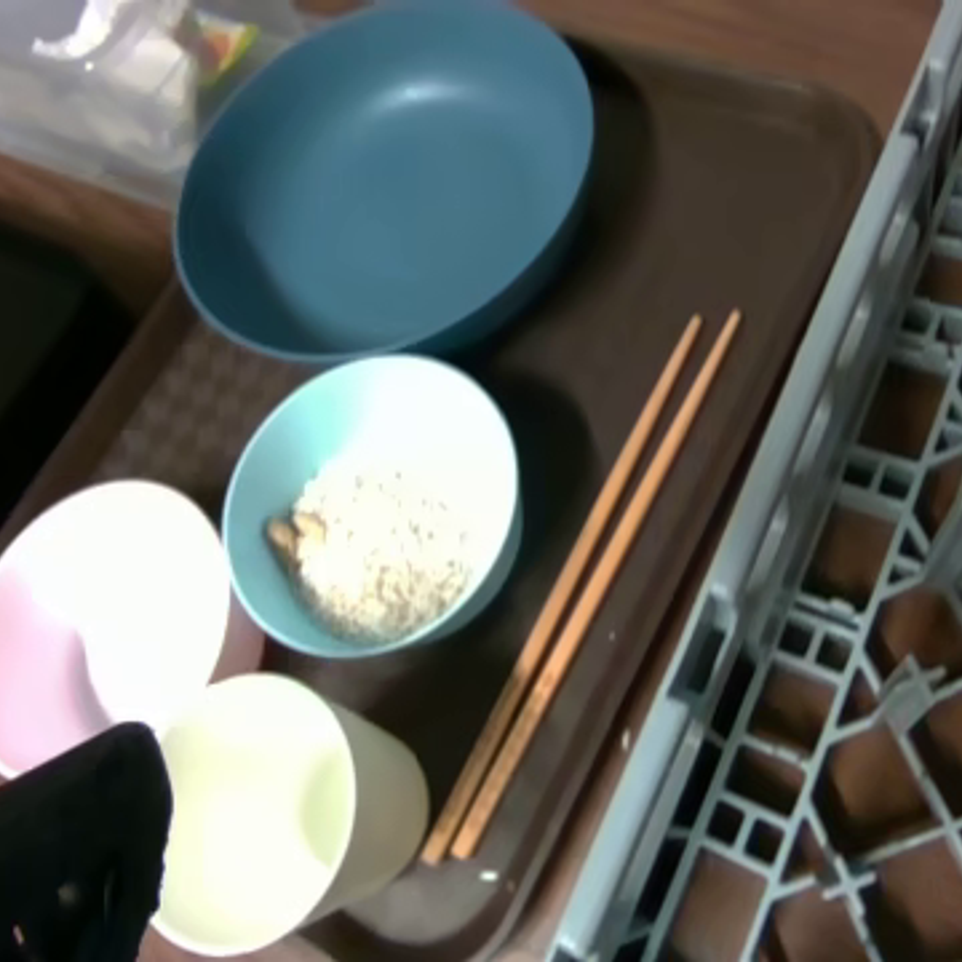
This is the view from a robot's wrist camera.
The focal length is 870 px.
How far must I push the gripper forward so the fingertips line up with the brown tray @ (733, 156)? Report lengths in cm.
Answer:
35.7 centimeters.
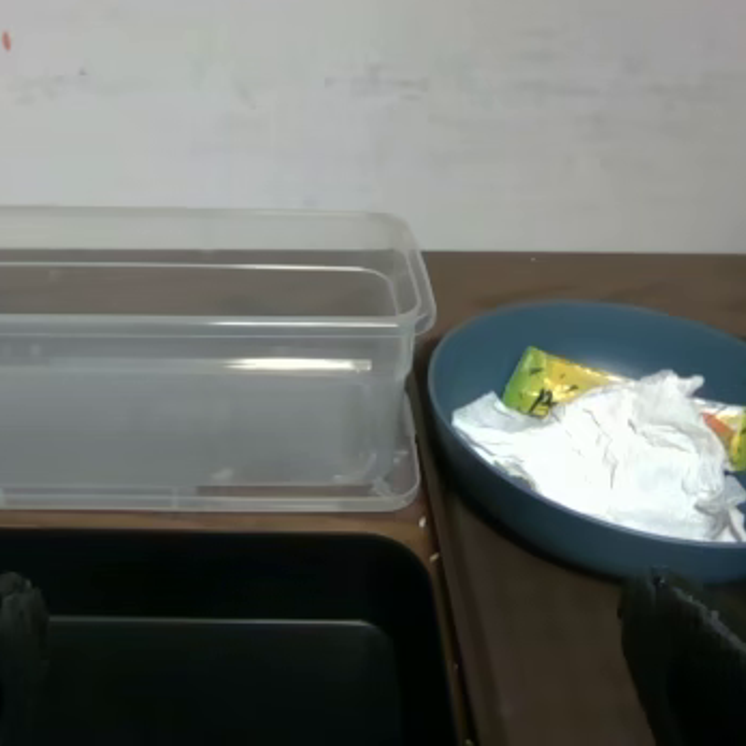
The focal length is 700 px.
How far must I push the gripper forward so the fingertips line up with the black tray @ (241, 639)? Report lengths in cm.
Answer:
12.9 centimeters.
